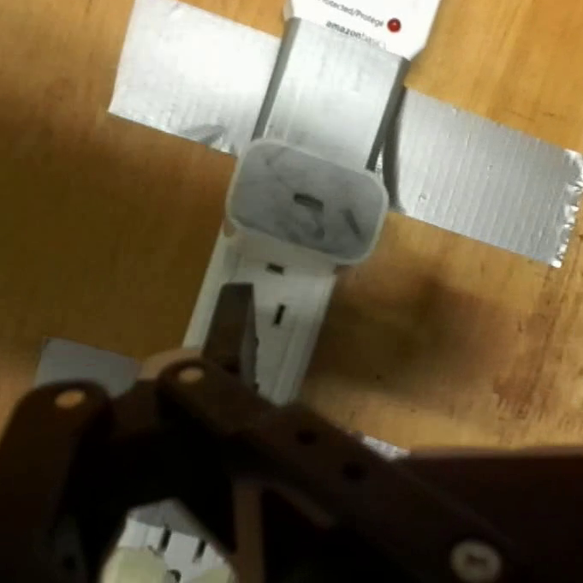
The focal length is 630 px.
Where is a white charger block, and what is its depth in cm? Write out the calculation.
Location: (307, 205)
Edges: (231, 183), (379, 235)
Span in pixels = sqrt((379 - 231)^2 + (235 - 183)^2) = 157 px
Physical span: about 4.2 cm
Distance = focal length * physical span / span in pixels = 630 * 4.2 / 157 = 16.9 cm
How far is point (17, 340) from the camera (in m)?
0.228
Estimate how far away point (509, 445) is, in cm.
26.0
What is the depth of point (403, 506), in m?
0.073
